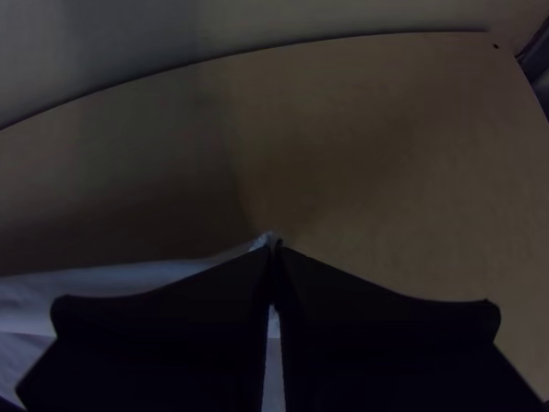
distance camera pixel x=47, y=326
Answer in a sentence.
The z-distance from the camera to pixel x=47, y=326 is 166mm.
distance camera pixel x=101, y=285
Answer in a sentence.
The z-distance from the camera to pixel x=101, y=285 is 176mm.
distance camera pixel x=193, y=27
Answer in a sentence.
The z-distance from the camera to pixel x=193, y=27 is 212mm.
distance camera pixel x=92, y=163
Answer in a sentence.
The z-distance from the camera to pixel x=92, y=163 is 215mm.
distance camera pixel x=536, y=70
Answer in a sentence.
The z-distance from the camera to pixel x=536, y=70 is 329mm.
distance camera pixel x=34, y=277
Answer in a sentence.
The z-distance from the camera to pixel x=34, y=277 is 185mm.
